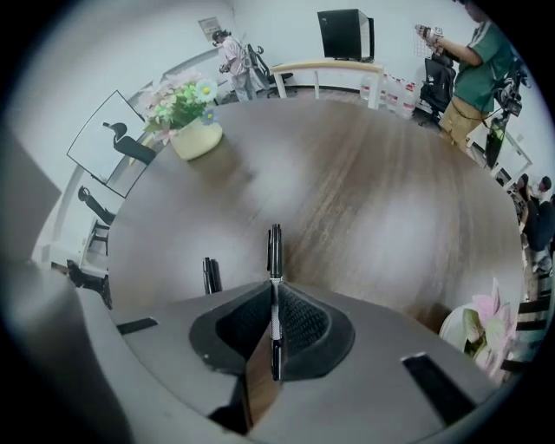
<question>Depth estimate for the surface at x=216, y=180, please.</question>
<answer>22.1 cm</answer>
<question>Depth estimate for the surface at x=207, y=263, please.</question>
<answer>15.2 cm</answer>
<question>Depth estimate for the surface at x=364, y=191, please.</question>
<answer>14.5 cm</answer>
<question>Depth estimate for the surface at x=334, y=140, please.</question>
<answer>19.3 cm</answer>
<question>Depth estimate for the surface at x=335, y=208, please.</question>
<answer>14.7 cm</answer>
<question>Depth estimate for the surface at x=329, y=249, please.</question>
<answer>13.1 cm</answer>
